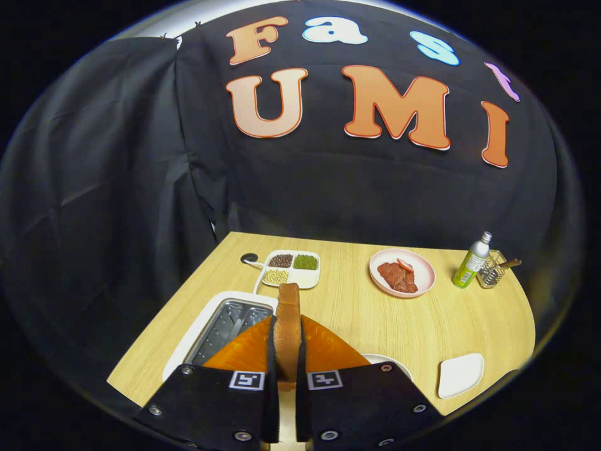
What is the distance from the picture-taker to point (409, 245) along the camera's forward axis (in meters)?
0.73

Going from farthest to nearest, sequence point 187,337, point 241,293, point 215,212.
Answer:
1. point 215,212
2. point 241,293
3. point 187,337

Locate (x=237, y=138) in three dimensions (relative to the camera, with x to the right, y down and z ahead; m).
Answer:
(-0.244, -0.399, 0.723)

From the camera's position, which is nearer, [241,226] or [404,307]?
[404,307]

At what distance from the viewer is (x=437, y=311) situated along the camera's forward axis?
0.39 metres

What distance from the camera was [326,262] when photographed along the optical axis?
604 millimetres

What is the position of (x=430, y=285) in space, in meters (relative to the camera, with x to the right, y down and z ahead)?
(0.357, 0.180, 0.454)

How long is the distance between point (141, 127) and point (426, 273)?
112.6 centimetres

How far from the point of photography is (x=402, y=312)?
40.4 centimetres

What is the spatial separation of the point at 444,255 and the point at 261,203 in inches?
30.32

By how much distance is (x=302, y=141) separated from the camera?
0.66 metres

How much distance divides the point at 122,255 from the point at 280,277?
0.65m

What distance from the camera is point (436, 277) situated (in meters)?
0.50

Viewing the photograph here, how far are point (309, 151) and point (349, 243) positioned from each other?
390 mm

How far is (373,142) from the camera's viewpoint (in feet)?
1.92

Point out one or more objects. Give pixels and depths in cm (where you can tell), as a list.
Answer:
- green bottle [471,260]
- wooden table [356,319]: 40.3 cm
- small white dish [460,374]
- black spoon [250,259]: 60.3 cm
- white toaster [221,322]: 24.2 cm

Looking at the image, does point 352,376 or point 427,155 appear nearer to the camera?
point 352,376

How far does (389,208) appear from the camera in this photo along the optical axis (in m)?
0.69
